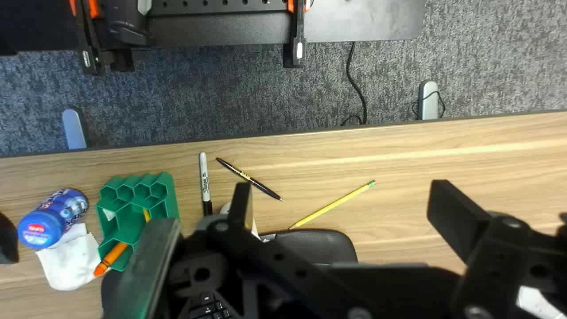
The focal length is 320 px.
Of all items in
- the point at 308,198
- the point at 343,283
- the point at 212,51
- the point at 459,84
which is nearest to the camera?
the point at 343,283

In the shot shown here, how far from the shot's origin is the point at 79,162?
520 mm

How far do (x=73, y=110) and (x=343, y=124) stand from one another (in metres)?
0.988

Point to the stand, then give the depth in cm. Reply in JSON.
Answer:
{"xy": [110, 204], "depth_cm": 49.9}

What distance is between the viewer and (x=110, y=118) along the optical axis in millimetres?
1188

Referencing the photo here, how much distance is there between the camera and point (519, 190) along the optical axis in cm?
60.0

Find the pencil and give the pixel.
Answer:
(146, 215)

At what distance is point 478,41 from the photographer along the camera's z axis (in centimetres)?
118.9

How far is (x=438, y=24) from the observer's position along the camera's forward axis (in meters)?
1.161

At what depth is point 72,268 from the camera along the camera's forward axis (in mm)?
577

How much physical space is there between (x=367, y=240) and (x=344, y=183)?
129 mm

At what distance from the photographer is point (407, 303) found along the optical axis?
81 mm

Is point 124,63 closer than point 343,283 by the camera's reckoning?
No

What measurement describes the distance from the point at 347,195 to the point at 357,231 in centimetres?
8.0

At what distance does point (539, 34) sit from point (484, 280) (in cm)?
150.9

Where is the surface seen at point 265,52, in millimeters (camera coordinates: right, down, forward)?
(-62, -384, 1153)

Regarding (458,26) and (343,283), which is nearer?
(343,283)

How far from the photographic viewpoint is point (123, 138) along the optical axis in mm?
1212

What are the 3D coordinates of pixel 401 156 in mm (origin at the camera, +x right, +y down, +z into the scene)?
(204, -7, 559)
